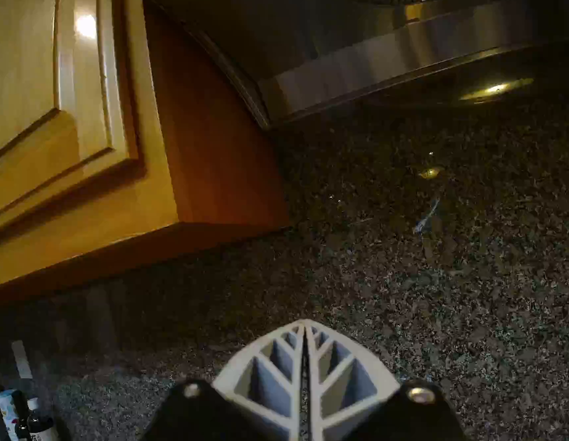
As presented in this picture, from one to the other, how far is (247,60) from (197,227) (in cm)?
24.1

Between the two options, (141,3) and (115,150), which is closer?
(115,150)

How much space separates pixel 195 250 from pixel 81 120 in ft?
0.968

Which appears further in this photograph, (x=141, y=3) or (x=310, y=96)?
(x=310, y=96)

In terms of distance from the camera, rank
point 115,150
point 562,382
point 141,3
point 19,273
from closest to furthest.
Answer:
point 115,150 < point 141,3 < point 19,273 < point 562,382

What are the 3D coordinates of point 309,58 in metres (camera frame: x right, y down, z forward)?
(0.033, -0.220, 0.431)

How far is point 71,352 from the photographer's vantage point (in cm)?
70.9

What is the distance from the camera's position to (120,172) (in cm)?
28.2

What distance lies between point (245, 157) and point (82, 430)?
0.810 metres

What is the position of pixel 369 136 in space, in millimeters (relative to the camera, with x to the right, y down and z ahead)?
(126, -129, 480)

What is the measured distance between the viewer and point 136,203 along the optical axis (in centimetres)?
27.6

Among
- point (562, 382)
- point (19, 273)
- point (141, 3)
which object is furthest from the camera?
point (562, 382)

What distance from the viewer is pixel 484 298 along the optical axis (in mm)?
417

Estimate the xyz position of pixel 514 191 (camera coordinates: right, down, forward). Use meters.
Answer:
(0.317, -0.042, 0.407)

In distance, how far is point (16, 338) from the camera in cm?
79.9

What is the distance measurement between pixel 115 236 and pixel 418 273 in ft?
1.274

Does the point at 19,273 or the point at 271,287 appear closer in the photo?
the point at 19,273

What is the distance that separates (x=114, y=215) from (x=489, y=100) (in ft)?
1.578

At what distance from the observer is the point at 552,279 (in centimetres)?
38.5

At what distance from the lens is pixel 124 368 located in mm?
645

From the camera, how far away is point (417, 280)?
0.451 meters

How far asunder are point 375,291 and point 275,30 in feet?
1.227

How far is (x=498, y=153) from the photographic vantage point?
416 mm
